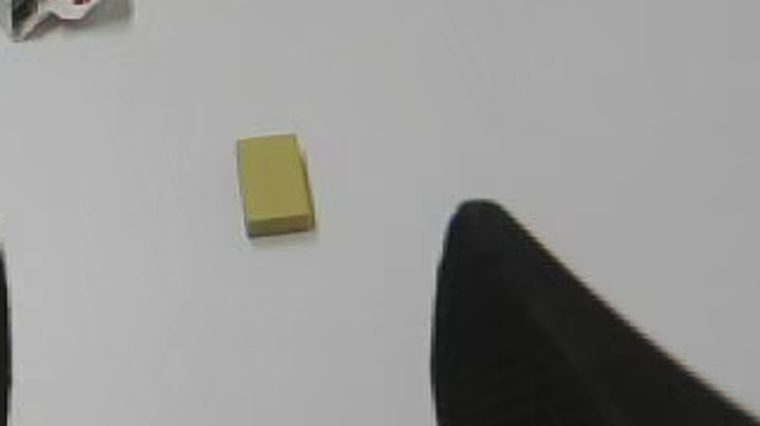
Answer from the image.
The yellow eraser @ (271, 164) is roughly 2.1 centimeters across.
The length of the yellow eraser @ (271, 164) is about 3.2 centimeters.
